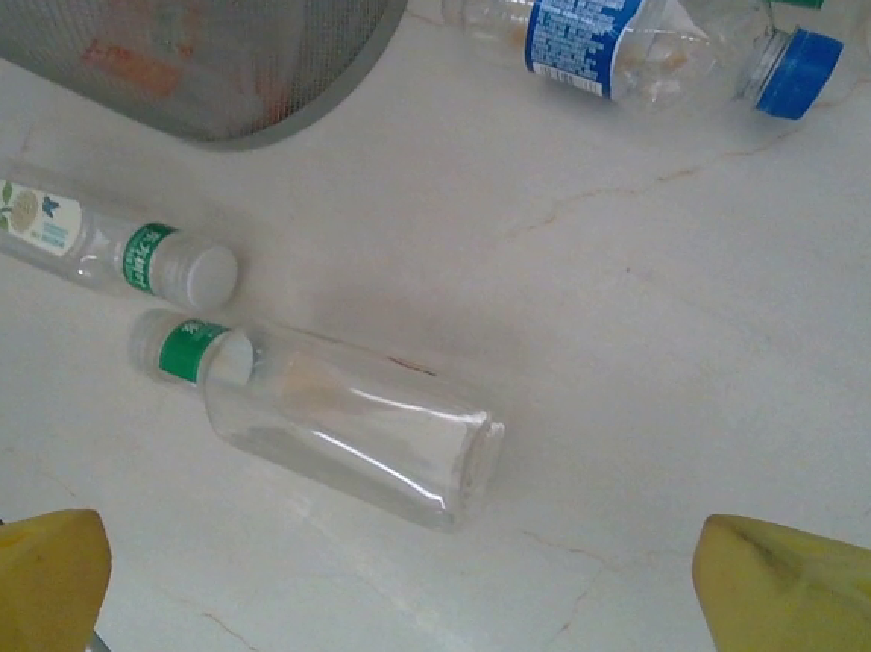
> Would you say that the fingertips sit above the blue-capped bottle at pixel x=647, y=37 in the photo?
No.
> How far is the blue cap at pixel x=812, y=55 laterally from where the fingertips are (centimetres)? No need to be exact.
About 15 centimetres right.
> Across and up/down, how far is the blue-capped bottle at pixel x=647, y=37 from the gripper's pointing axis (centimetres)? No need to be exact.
Shift 10 centimetres right and 7 centimetres up.
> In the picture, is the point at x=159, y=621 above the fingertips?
No.
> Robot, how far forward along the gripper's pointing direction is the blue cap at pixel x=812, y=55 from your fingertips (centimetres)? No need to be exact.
Around 17 centimetres to go.
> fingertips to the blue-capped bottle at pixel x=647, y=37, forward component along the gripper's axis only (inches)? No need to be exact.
7 inches ahead.
